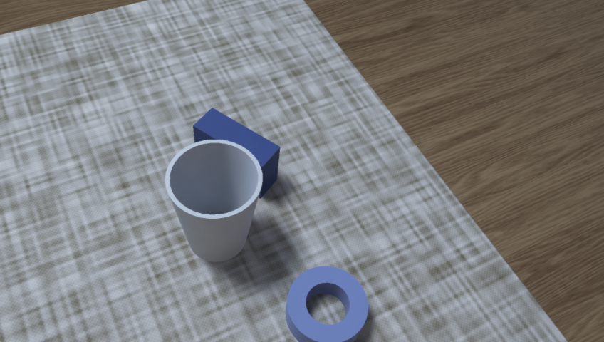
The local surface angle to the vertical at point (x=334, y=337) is 90 deg.
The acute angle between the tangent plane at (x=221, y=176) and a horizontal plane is 83 deg.
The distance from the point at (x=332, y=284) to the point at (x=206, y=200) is 119 mm.
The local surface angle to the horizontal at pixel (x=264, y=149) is 0 deg.
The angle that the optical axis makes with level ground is 54 deg.
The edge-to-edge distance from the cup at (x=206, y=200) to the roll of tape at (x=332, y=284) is 50 mm.
